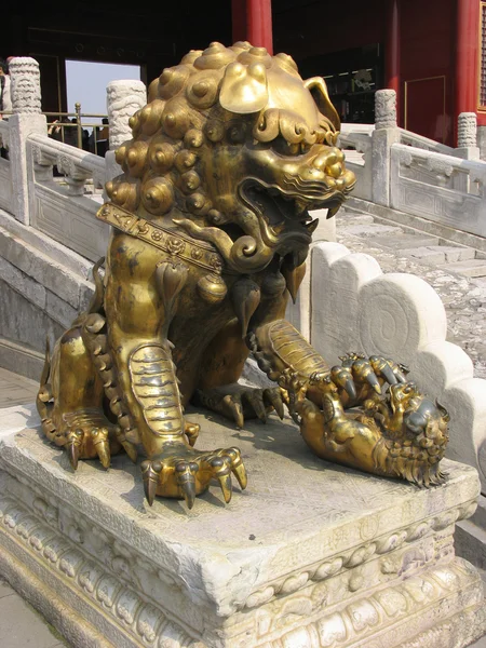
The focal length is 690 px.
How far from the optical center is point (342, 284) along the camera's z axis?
3.19 metres

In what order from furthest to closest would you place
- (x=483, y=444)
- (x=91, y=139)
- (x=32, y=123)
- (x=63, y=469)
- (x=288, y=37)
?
(x=288, y=37), (x=91, y=139), (x=32, y=123), (x=483, y=444), (x=63, y=469)

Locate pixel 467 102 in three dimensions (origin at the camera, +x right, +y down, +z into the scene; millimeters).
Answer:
(3924, -3887, 12148)

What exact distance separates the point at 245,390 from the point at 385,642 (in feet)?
3.39

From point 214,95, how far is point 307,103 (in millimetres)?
264

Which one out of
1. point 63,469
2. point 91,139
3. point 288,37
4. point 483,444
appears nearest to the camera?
point 63,469

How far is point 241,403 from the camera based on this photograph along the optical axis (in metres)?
2.61

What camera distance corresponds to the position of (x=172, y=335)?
2.22 meters

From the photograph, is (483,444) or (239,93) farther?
(483,444)

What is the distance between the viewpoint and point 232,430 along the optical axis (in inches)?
101

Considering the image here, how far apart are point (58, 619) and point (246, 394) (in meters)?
0.99

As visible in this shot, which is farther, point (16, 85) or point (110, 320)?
point (16, 85)

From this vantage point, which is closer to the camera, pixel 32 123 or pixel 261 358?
pixel 261 358

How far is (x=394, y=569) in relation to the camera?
2.05m

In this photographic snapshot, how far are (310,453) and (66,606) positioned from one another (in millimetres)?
924

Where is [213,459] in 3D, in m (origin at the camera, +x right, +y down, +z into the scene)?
(-0.08, 0.36, 1.84)

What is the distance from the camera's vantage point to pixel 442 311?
9.48ft

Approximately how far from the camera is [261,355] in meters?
2.34

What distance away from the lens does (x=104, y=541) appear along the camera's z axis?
209 centimetres

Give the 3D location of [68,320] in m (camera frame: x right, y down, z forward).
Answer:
(-1.31, -0.03, 5.21)

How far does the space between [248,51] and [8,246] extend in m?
4.22

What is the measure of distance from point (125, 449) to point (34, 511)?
1.97ft

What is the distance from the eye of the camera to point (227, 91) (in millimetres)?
1858
